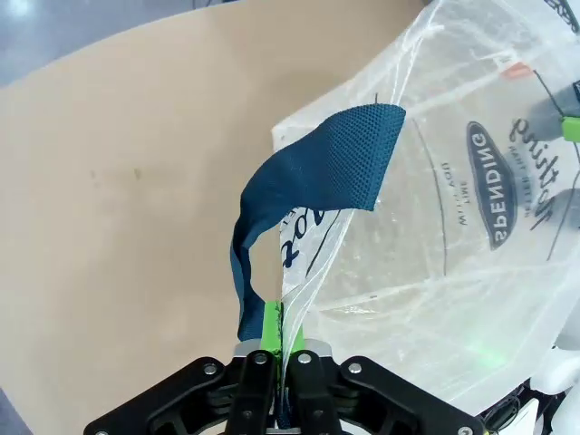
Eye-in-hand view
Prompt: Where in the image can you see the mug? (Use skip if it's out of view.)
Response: skip

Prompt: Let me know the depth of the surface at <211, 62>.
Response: Its depth is about 36.3 centimetres.

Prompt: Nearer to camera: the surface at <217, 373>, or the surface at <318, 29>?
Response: The surface at <217, 373>, it seems.

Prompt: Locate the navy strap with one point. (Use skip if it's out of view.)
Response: <317, 173>

